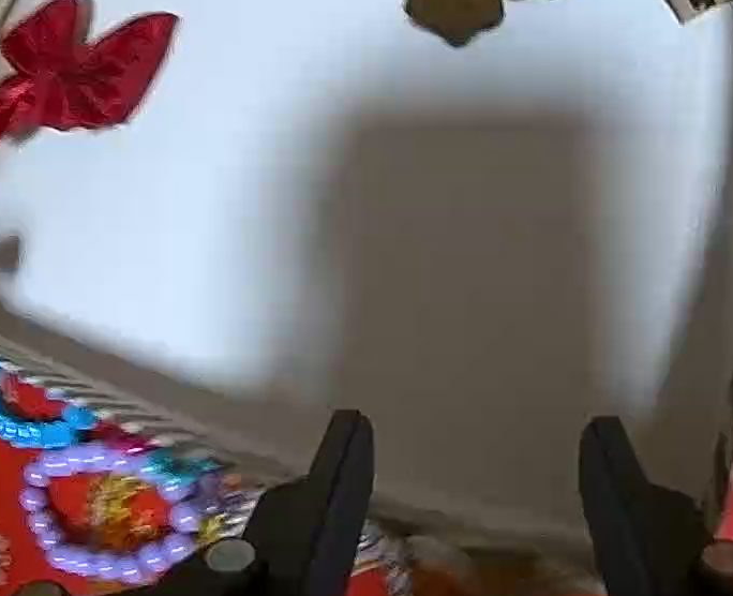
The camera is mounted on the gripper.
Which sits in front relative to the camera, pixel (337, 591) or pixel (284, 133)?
Pixel (337, 591).
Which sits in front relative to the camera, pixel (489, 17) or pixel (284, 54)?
Pixel (489, 17).
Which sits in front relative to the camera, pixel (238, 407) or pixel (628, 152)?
Pixel (628, 152).
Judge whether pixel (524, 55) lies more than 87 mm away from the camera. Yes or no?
Yes.
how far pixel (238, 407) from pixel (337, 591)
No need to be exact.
101 mm.
